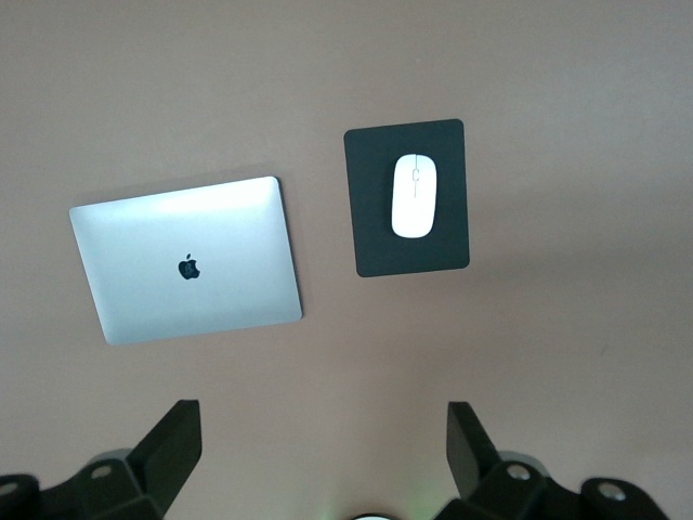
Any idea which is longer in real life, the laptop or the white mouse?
the laptop

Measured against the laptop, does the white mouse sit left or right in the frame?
right

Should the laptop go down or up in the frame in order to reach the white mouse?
up

